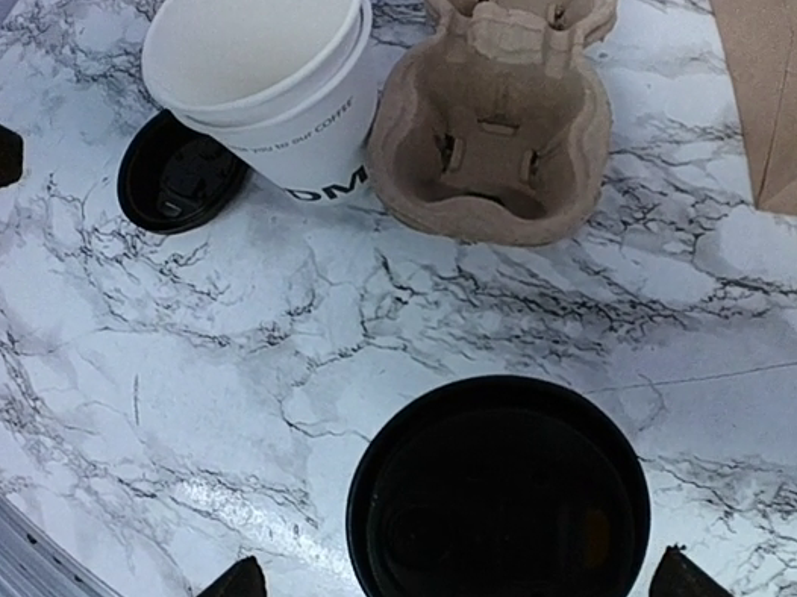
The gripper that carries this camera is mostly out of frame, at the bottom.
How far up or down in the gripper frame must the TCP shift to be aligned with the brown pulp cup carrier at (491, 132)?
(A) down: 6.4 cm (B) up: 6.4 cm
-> (B)
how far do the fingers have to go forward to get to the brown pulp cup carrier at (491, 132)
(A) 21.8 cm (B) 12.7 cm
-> (A)
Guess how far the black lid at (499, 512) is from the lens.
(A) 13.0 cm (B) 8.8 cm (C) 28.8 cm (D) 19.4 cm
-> (A)
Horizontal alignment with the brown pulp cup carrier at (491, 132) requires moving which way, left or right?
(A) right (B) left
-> (A)
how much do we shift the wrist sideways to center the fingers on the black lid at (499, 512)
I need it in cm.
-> Right: 1.1 cm.
